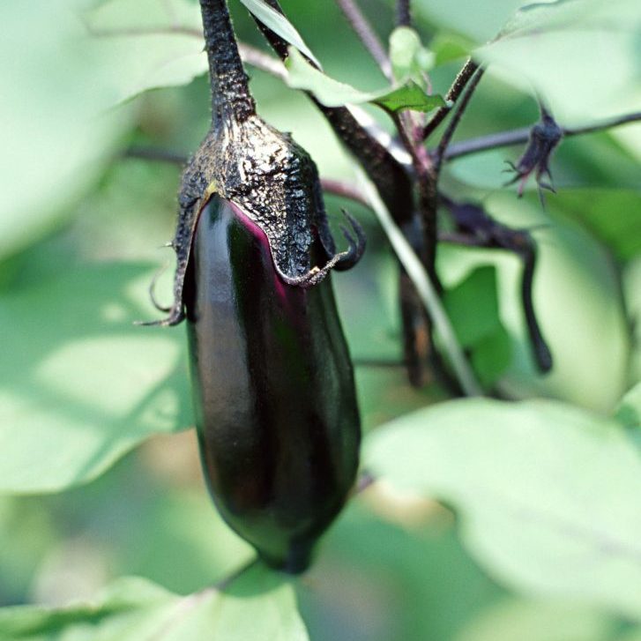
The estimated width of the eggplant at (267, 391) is 0.052 m.
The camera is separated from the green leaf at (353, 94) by 0.390 m.
